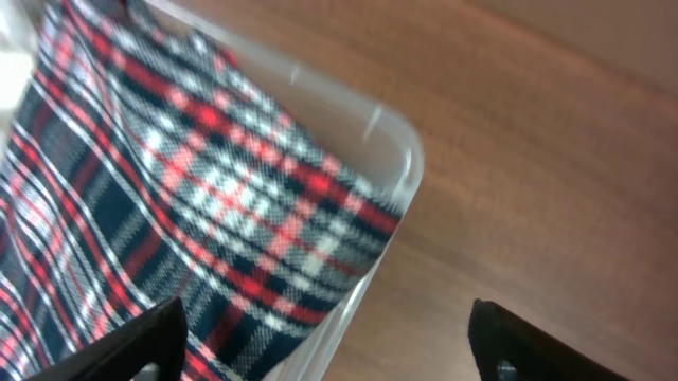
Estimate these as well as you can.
Q: If the gripper were to line up with the plaid cloth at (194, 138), would it shift left or right?
A: Left
Q: tell me up or down in the wrist image to point at the plaid cloth
A: Up
Q: Estimate the distance between the camera and the plaid cloth. [millimeters]
A: 173 mm
